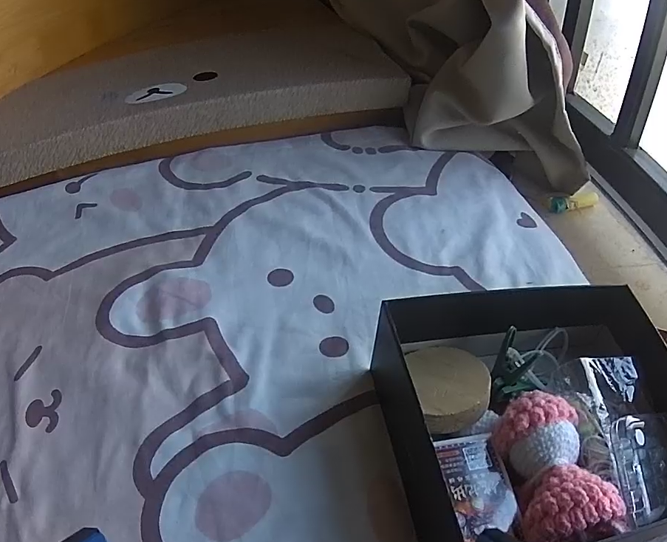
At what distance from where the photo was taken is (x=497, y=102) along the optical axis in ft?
1.852

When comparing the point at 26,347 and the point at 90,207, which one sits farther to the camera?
the point at 90,207

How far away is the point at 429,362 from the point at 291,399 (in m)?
0.095

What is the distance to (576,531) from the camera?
0.247 m

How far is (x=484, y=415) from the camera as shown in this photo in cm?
33.5

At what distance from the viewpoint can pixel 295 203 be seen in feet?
1.702

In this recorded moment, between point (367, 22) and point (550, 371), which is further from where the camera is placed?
point (367, 22)

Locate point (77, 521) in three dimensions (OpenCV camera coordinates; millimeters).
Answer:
(-157, 147, 284)

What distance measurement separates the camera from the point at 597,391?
0.321m

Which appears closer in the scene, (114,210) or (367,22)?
(114,210)

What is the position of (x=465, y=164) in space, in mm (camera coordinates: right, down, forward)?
(146, -123, 597)

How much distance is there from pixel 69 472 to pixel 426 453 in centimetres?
22.5

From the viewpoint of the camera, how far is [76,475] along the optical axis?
0.307m

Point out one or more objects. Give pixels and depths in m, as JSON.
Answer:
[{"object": "round cork lid", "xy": [447, 379], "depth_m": 0.343}, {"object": "pink crocheted toy", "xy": [549, 465], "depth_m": 0.286}, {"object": "bed", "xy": [159, 339], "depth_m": 0.388}, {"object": "open black box", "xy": [399, 449], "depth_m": 0.316}, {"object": "printed card", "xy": [473, 495], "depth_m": 0.293}]

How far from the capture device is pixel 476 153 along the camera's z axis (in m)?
0.624

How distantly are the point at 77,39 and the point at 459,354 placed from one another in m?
0.682

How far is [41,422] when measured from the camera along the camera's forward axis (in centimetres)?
33.5

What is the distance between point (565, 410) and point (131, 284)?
0.337m
